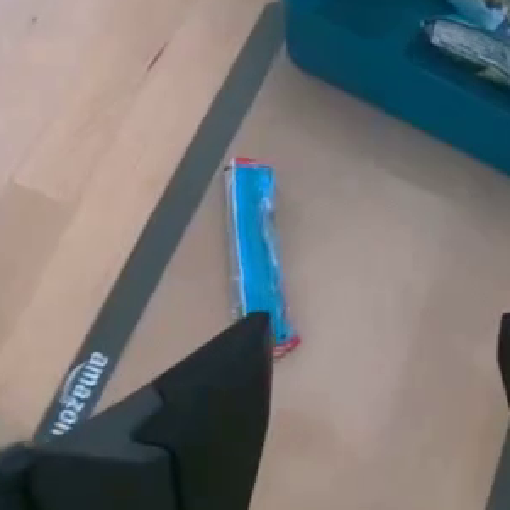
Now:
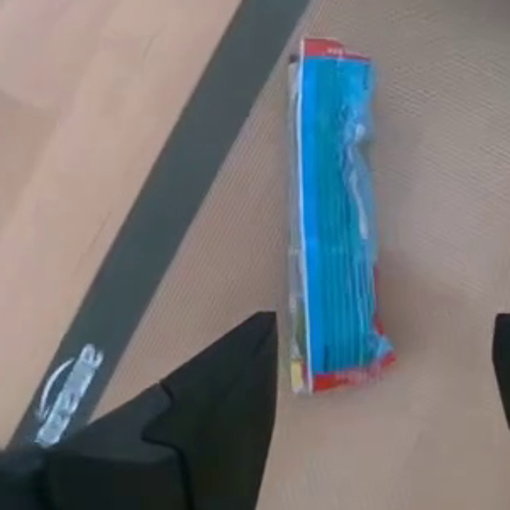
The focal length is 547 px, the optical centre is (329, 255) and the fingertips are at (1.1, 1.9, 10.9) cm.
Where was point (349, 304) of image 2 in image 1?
[271, 307]
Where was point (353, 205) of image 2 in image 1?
[268, 249]
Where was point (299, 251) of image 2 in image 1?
[237, 277]
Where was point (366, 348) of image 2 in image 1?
[281, 333]
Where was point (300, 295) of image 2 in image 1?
[239, 304]
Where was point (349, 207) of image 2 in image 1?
[266, 250]
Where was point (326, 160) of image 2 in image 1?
[250, 222]
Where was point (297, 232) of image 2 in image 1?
[236, 266]
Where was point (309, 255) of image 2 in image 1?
[244, 279]
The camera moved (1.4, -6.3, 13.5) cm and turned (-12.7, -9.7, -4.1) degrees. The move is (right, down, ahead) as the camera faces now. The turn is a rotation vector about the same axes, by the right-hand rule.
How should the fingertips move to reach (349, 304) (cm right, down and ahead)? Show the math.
In image 1: (271, 307)
Lens distortion: small
With the camera's turn undone = (271, 307) rotated by (12.7, 9.7, 4.1) degrees = (365, 184)
Shift in y = 184 − 304 = -120 px
Pixels from centre = 184 − 255 = -71 px
Depth = (focal length × move down − pixels from centre × move ahead) ÷ shift = (547 × (-6.3) − (-71) × 13.5) ÷ (-120) = (-3446.1 − (-958.5)) ÷ (-120) = -2487.6 ÷ (-120) = 20.7 cm
Right of the camera = (x − centre x) × depth ÷ focal length = (349 − 329) × 20.7 ÷ 547 = 0.8 cm
Down from the camera = (y − centre y) × depth ÷ focal length = (304 − 255) × 20.7 ÷ 547 = 1.9 cm
Offset = (right, down, depth) − fingertips = (0.8, 1.9, 20.7) − (1.1, 1.9, 10.9) = (-0.3, 0.0, 9.8) cm
Would closing now pinch that exact spot? no
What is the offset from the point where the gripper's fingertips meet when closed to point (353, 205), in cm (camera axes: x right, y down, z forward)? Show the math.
In image 1: (268, 249)
Lens distortion: small
With the camera's turn undone = (268, 249) rotated by (12.7, 9.7, 4.1) degrees = (366, 124)
Shift in y = 124 − 205 = -81 px
Pixels from centre = 124 − 255 = -131 px
Depth = (focal length × move down − pixels from centre × move ahead) ÷ shift = (547 × (-6.3) − (-131) × 13.5) ÷ (-81) = (-3446.1 − (-1768.5)) ÷ (-81) = -1677.6 ÷ (-81) = 20.7 cm
Right of the camera = (x − centre x) × depth ÷ focal length = (353 − 329) × 20.7 ÷ 547 = 0.9 cm
Down from the camera = (y − centre y) × depth ÷ focal length = (205 − 255) × 20.7 ÷ 547 = -1.9 cm
Offset = (right, down, depth) − fingertips = (0.9, -1.9, 20.7) − (1.1, 1.9, 10.9) = (-0.2, -3.8, 9.8) cm
Would closing now pinch that exact spot? no
